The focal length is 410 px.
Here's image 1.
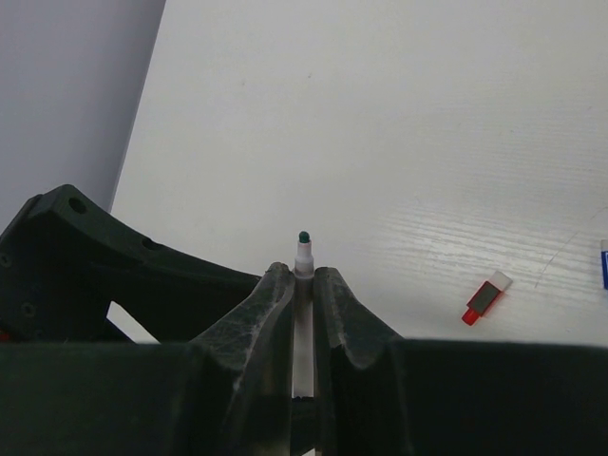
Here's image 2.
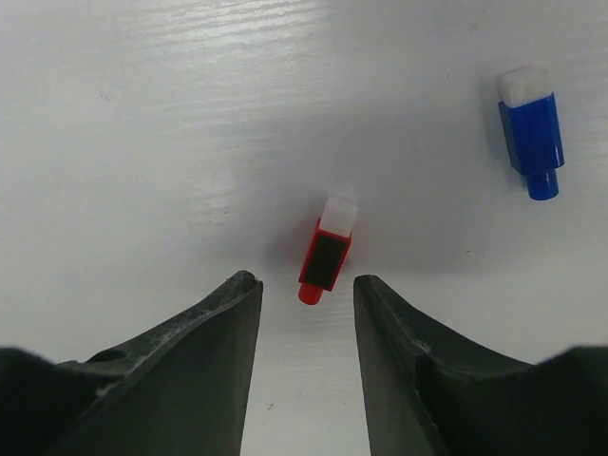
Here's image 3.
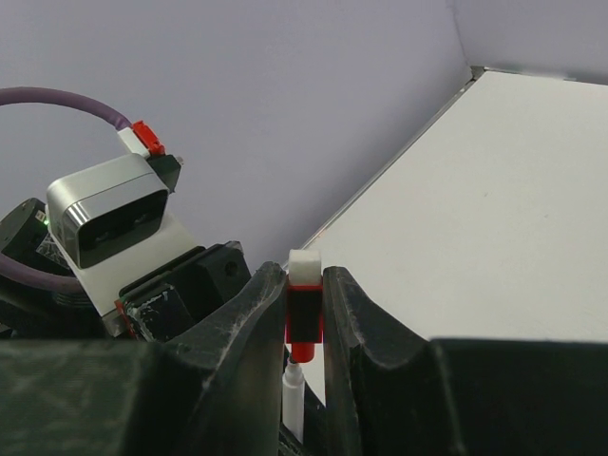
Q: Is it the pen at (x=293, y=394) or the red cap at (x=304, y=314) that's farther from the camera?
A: The pen, it's more distant.
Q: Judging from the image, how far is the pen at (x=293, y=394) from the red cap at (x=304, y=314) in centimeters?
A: Approximately 5.9 cm.
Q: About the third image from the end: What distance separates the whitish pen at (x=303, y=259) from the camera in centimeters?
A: Maybe 13.7 cm.
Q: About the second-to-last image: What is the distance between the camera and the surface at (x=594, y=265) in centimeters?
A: I'd estimate 14.7 cm.
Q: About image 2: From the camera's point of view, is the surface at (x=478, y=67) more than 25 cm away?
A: no
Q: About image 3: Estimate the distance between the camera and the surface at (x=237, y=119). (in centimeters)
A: About 64.0 cm.
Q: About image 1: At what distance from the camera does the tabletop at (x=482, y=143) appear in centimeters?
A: 30.9 cm.
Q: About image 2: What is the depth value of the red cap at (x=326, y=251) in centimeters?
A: 14.6 cm from the camera.
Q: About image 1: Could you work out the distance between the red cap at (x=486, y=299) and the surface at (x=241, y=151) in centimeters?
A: 29.0 cm
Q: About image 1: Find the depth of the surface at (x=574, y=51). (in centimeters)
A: 28.4 cm, roughly.
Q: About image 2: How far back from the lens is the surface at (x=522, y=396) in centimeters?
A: Depth: 4.0 cm.
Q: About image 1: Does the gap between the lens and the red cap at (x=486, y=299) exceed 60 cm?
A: no
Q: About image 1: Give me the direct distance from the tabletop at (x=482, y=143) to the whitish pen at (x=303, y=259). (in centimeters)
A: About 23.3 cm apart.
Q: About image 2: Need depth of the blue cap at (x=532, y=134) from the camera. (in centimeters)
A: Its depth is about 11.9 cm.
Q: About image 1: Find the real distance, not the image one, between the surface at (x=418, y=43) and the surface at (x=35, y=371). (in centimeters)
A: Just about 38.4 cm.
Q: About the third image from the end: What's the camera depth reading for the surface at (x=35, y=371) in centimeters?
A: Depth: 3.2 cm.
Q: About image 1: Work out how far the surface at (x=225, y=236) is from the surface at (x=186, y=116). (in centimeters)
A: About 17.5 cm, straight-line.
